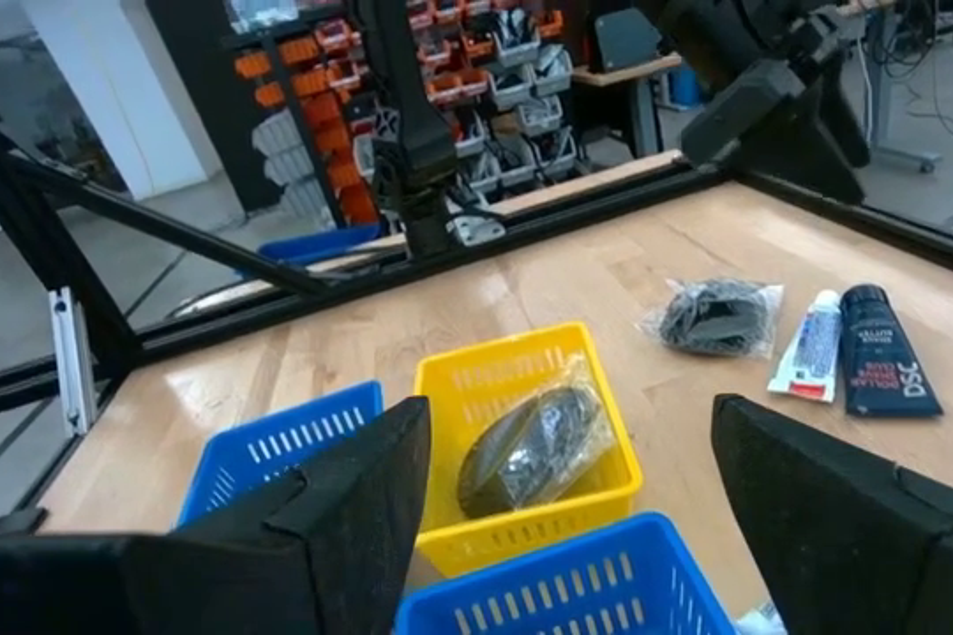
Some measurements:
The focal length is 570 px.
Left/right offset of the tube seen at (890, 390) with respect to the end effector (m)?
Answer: My estimate is 0.204m right.
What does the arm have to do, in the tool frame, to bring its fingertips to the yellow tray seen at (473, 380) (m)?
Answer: The gripper should go 0.038m left, 0.116m down and 0.249m forward.
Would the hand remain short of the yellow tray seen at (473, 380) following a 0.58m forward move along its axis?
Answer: no
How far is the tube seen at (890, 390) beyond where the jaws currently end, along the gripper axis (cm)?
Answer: 19.4cm ahead.
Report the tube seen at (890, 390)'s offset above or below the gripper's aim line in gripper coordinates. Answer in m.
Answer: The gripper's vertical error to the tube seen at (890, 390), expressed in its own frame, is 0.095m down.
